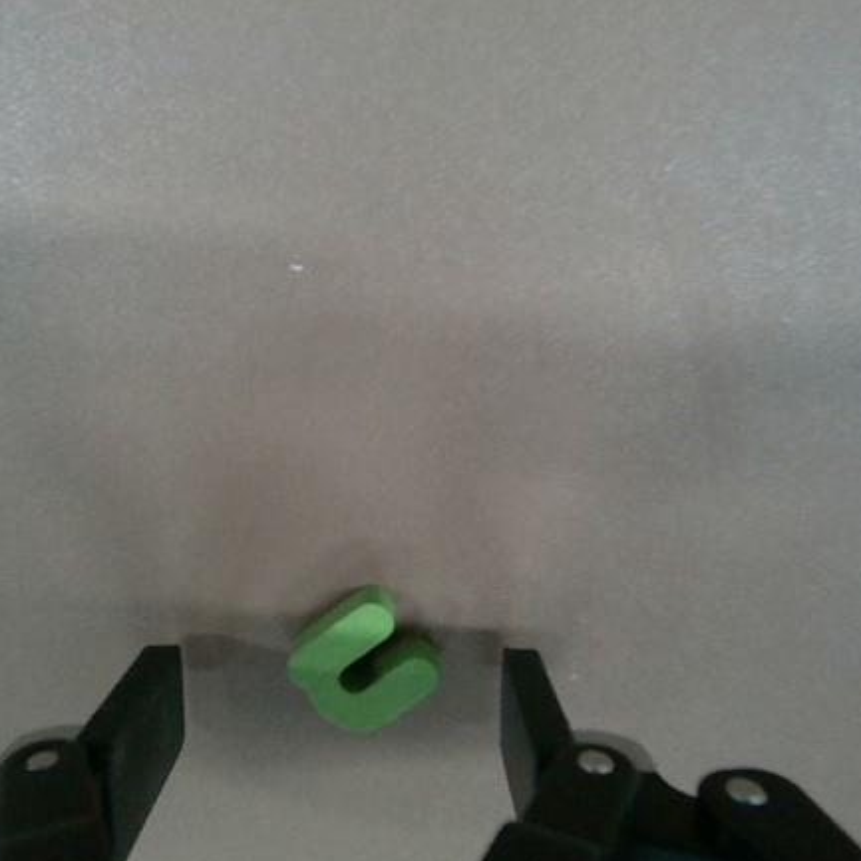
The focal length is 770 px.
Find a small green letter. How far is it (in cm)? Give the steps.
Pixel: (364, 657)
Opposite edges: (323, 614), (406, 710)
Span in pixels = √((406 − 323)² + (710 − 614)²) = 127 px
Actual span ≈ 2.5 cm
Distance = focal length × actual span / span in pixels = 770 × 2.5 / 127 = 15.2 cm
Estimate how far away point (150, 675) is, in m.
0.142
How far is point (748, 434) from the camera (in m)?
0.148
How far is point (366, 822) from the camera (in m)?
0.167
